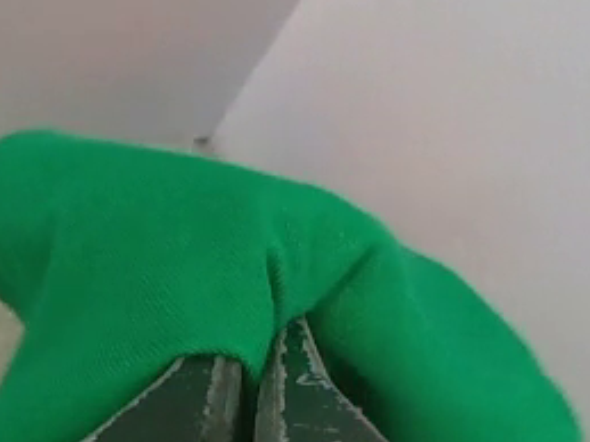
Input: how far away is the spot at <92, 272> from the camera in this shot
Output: approx. 134 mm
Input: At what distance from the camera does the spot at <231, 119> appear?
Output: approx. 1032 mm
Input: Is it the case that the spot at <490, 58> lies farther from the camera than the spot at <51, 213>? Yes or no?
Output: yes
